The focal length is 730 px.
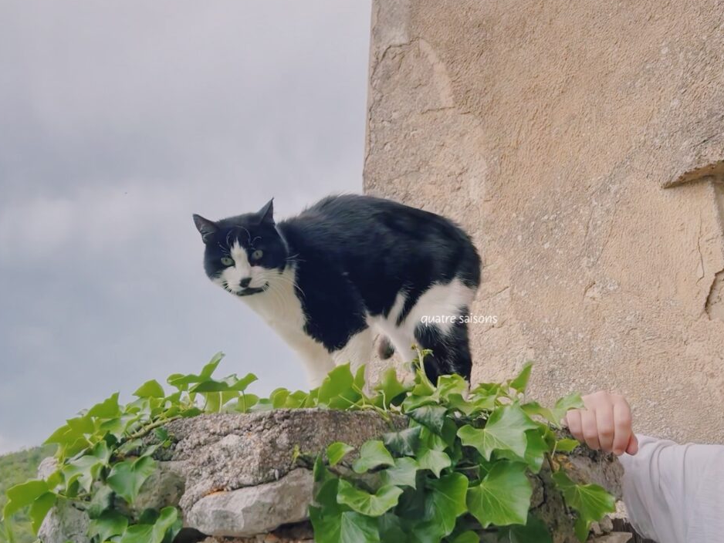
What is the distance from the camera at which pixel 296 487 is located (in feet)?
1.98

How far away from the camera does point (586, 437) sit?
830 millimetres

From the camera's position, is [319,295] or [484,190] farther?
[484,190]

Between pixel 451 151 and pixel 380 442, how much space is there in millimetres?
1088

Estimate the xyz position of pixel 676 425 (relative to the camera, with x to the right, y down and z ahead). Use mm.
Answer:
(574, 281, 1345)

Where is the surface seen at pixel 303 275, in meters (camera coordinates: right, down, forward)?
(-0.10, 0.01, 1.20)

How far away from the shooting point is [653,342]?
1.38 metres

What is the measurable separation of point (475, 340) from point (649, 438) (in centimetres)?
53

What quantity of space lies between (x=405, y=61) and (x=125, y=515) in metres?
1.30

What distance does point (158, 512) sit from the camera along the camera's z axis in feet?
2.15

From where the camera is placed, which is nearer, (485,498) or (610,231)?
(485,498)

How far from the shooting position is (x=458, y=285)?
123 centimetres

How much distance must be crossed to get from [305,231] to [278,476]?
693mm

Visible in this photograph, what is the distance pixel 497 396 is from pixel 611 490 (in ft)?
0.79

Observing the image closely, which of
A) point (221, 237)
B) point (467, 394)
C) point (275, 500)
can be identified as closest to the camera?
point (275, 500)

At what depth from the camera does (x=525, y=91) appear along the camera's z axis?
1578mm

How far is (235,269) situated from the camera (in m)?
1.14

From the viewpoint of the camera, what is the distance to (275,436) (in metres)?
0.61

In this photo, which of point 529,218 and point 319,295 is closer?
point 319,295

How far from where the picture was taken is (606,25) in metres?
1.52

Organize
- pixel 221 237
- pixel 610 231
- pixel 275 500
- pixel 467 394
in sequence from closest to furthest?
pixel 275 500
pixel 467 394
pixel 221 237
pixel 610 231

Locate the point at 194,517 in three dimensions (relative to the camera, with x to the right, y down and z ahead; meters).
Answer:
(-0.14, 0.21, 0.62)

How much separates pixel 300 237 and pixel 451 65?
66 centimetres
